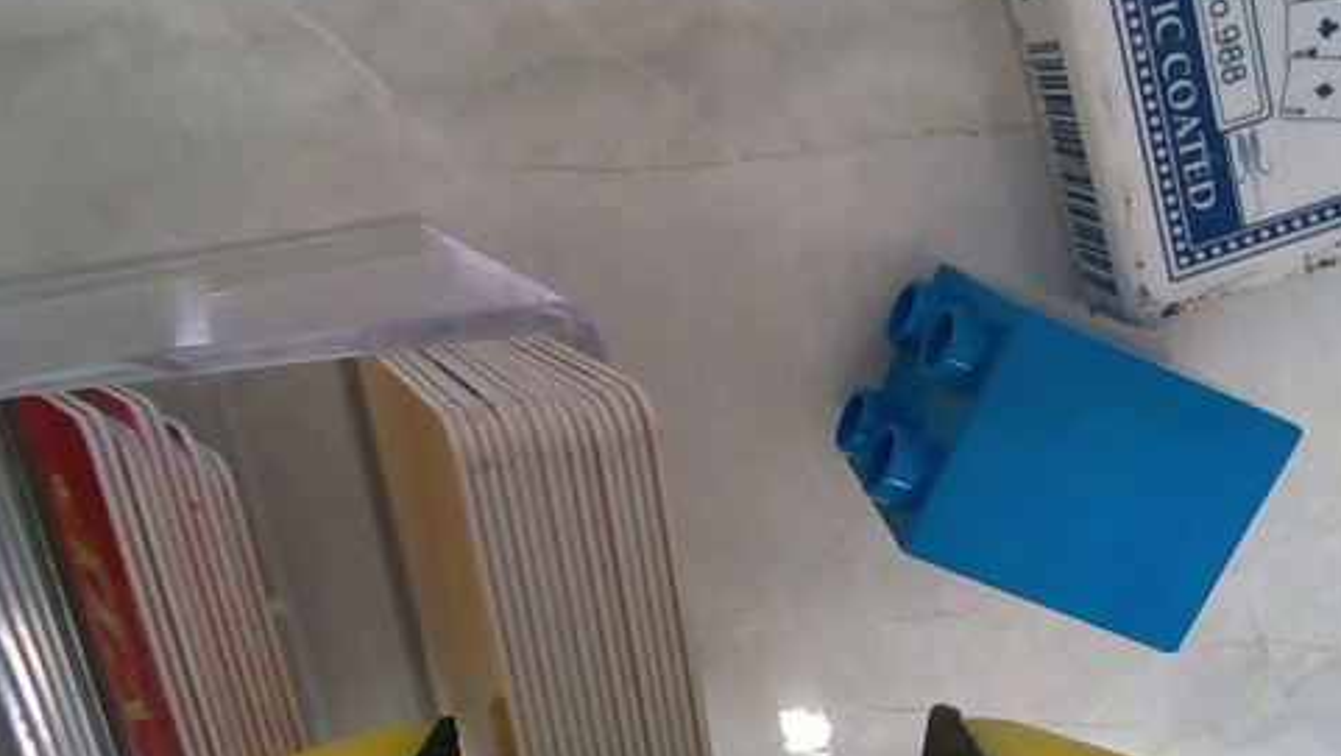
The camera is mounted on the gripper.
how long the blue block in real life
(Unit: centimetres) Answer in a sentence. The overall length of the blue block works out to 4.6cm.
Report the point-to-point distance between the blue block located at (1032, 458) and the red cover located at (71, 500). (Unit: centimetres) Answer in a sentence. The red cover located at (71, 500) lies at a distance from the blue block located at (1032, 458) of about 9.8cm.
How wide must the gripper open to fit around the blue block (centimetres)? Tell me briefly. Measured across, the blue block comes to 3.2cm.
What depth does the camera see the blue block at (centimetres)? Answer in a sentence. The photo places the blue block at a depth of 12.5cm.
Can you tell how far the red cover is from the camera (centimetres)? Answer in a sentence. The camera sees the red cover at a depth of 9.5cm.
